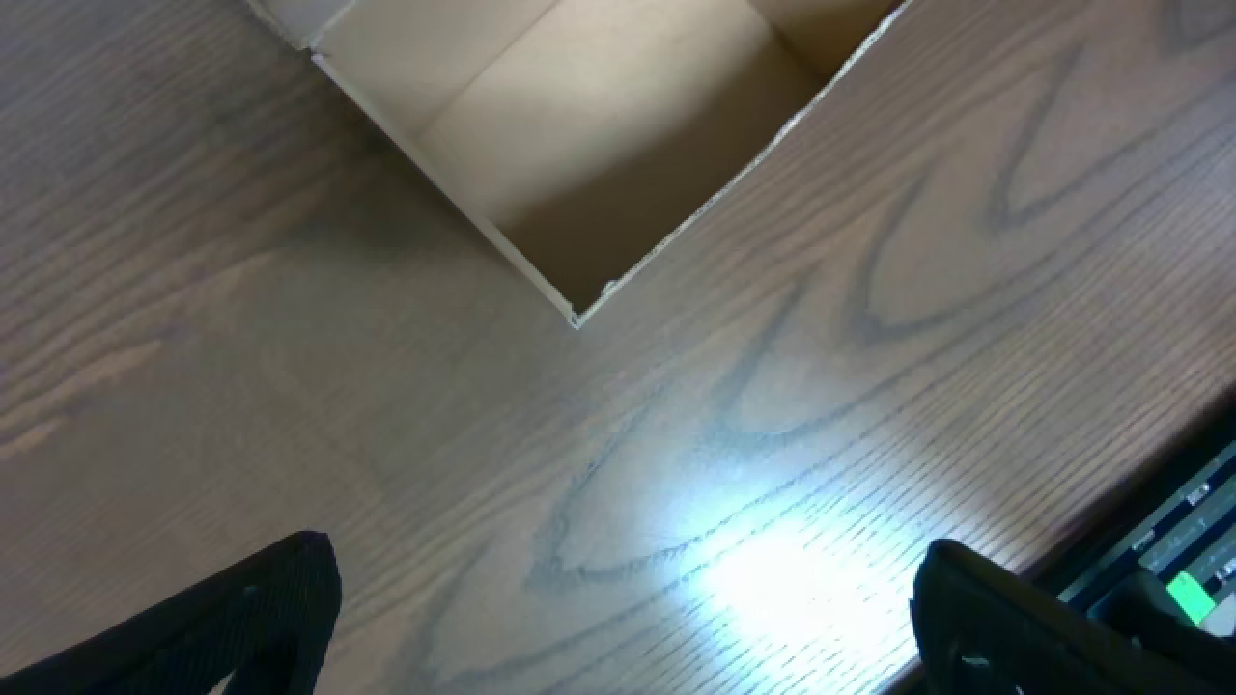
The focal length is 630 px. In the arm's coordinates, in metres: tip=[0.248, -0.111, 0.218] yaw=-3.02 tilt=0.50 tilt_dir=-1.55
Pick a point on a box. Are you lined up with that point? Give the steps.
Box: at (582, 112)
Going straight down, the gripper lands at: (596, 431)
Offset right in the picture ≈ -0.008 m
Offset up in the picture ≈ 0.166 m
Picture right, in the arm's axes = (cos(yaw), sin(yaw)) = (cos(-3.02), sin(-3.02)) = (-0.993, -0.121)
Picture up, in the arm's axes = (-sin(yaw), cos(yaw)) = (0.121, -0.993)
Move = offset right × picture right + offset up × picture up = -0.008 × (-0.993, -0.121) + 0.166 × (0.121, -0.993) = (0.028, -0.164) m
New position = tip + move = (0.248, -0.111) + (0.028, -0.164) = (0.276, -0.275) m
Length of the move = √(0.028² + (-0.164)²) = 0.166 m
Lined up (within 0.02 m)? 0.166 ≥ 0.02, so no
